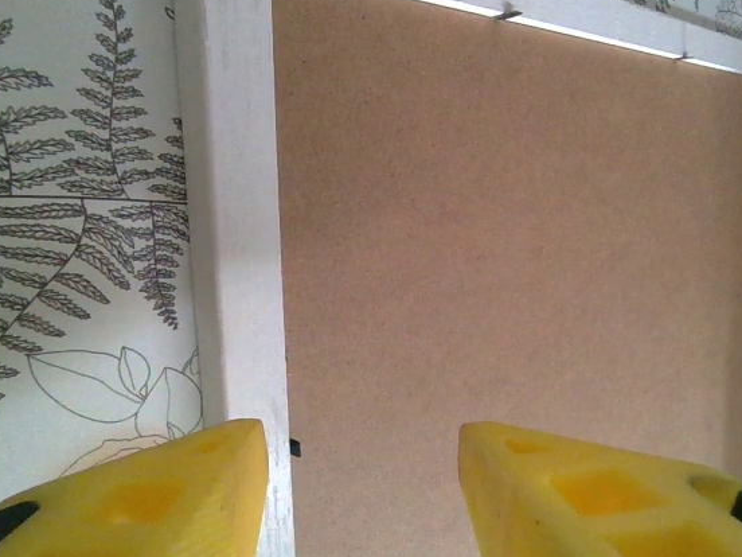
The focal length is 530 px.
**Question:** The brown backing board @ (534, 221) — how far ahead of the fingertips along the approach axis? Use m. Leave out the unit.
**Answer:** 0.113

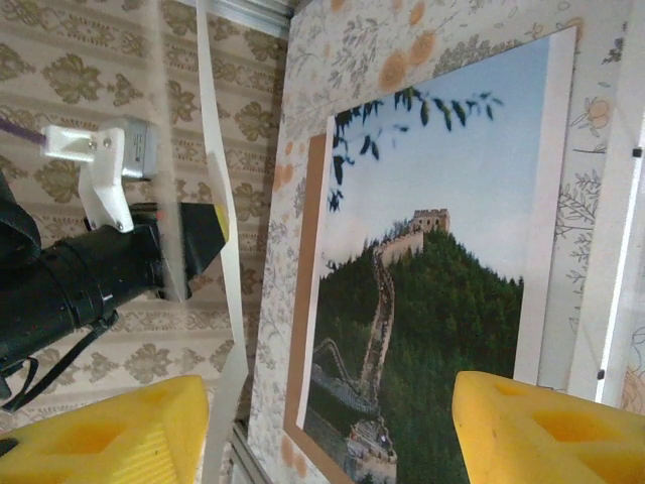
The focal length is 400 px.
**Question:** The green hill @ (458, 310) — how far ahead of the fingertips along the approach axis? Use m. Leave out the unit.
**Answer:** 0.185

